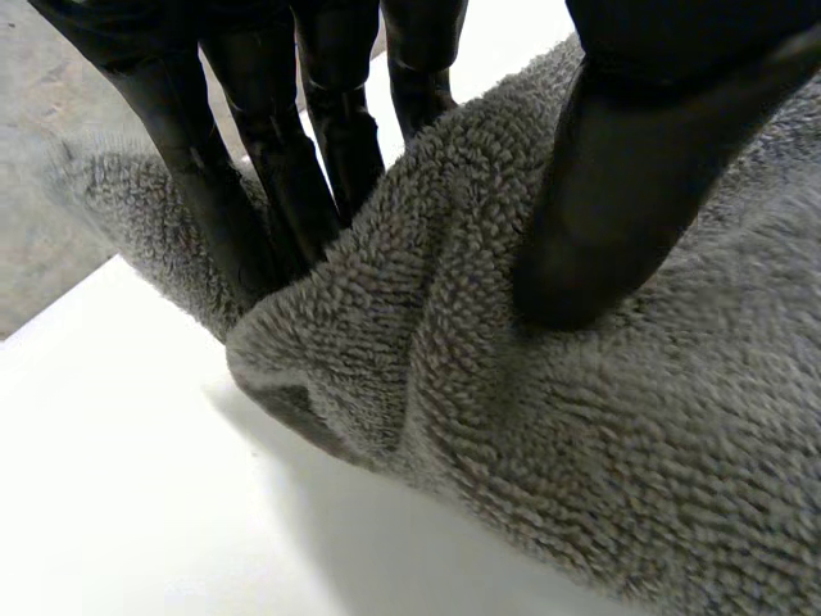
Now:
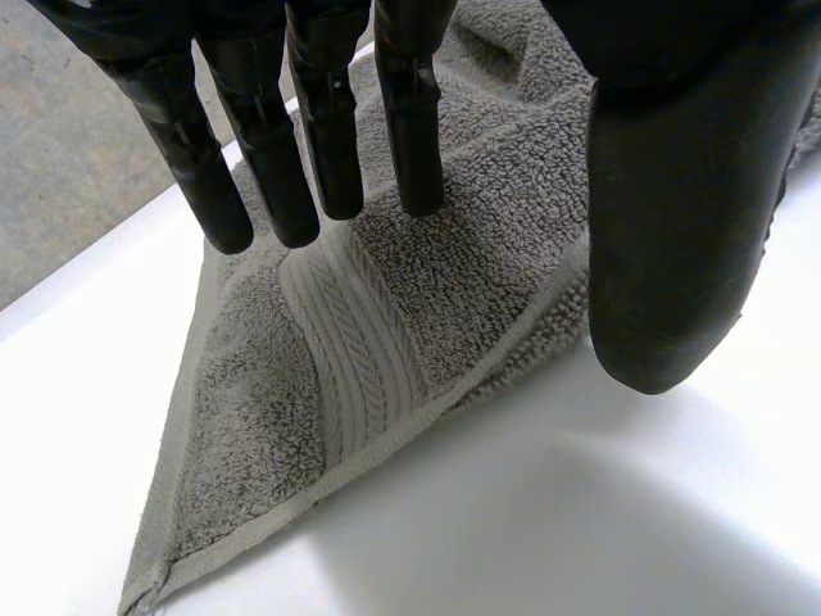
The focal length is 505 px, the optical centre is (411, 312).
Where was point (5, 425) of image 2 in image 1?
out of view
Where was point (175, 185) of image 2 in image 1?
[94, 274]
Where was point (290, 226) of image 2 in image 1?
moved
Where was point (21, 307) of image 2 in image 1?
out of view
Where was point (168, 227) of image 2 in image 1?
[84, 356]
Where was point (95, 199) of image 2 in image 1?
out of view
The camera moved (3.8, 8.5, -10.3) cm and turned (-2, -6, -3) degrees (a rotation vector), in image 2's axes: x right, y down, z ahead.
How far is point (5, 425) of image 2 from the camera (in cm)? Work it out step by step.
Match in image 1: out of view, so can't triangulate
Depth ≈ 28.2 cm
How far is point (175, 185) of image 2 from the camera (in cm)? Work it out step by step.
Match in image 1: (94, 274)
Lens distortion: small
Without the rotation = (94, 274) rotated by (2, 6, 3) degrees = (165, 245)
Disparity in y = 245 - 185 = 60 px
Pixels from centre = 245 - 312 = -67 px
Depth = (focal length * move down - pixels from centre * move ahead) / disparity = (505 * 8.5 - (-67) * (-10.3)) / 60 = (4292.5 - 690.1) / 60 = 3602.4 / 60 = 60.0 cm
